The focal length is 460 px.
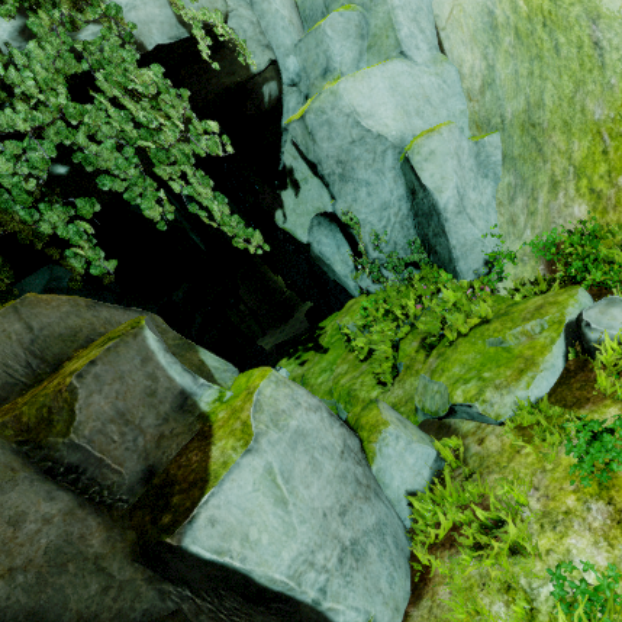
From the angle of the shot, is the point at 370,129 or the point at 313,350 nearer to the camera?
the point at 370,129

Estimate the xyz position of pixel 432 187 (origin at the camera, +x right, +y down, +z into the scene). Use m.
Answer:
(2.24, -2.23, 8.30)

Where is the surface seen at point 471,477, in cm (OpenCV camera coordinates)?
(184, 189, 510)

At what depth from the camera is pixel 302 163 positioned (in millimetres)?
10508

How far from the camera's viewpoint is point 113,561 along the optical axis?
3197 mm

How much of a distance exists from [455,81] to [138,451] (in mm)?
8585

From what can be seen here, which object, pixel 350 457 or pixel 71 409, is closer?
pixel 71 409

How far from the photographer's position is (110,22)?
5.94 metres

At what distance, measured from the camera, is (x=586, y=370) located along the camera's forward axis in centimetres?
531

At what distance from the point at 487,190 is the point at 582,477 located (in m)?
6.13

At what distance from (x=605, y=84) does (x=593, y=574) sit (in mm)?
7177

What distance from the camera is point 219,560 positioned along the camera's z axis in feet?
10.6

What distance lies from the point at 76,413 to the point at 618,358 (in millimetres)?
5330

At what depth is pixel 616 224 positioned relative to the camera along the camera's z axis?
667 centimetres

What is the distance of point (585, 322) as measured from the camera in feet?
16.8

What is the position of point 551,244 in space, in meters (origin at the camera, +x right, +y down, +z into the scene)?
(4.18, -1.15, 7.73)

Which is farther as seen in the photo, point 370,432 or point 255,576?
point 370,432

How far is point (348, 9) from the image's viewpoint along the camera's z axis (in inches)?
345

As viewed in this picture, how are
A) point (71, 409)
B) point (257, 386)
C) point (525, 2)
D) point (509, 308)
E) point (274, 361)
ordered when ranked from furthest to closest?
point (274, 361) → point (525, 2) → point (509, 308) → point (257, 386) → point (71, 409)

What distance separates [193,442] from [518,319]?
4.63 metres

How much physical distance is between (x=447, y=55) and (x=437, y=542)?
8.62 meters

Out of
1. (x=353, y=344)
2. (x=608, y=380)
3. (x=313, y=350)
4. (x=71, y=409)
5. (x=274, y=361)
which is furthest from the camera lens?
(x=274, y=361)

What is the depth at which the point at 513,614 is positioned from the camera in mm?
3503
